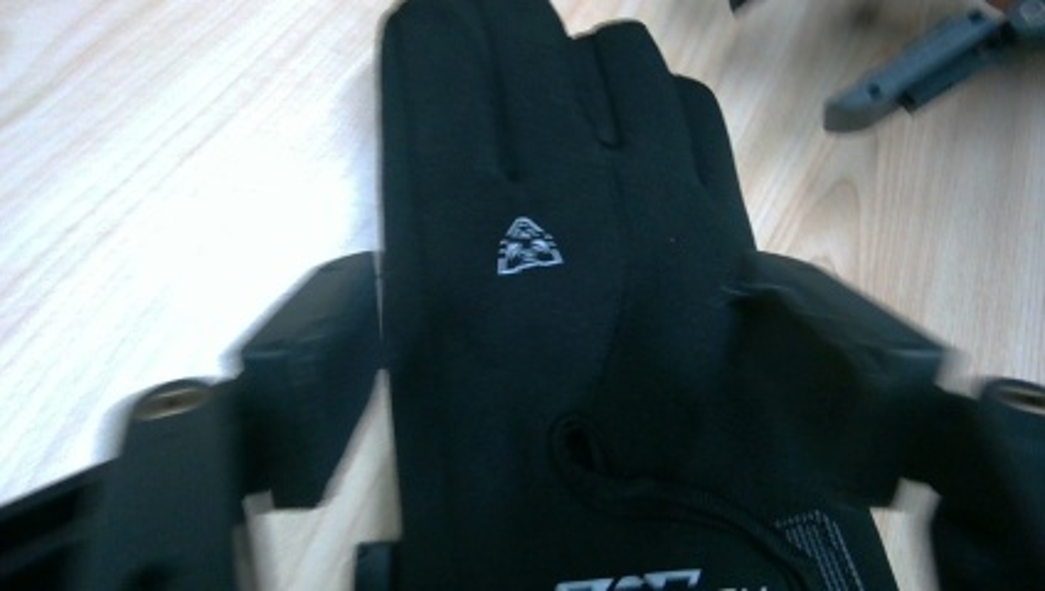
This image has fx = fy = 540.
vertically in the picture, does the glove go down or up to reach the small white logo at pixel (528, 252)?
up
Is the small white logo narrow enough for gripper fingers that max out at 3 centimetres? Write 1 for yes and 0 for no.
1
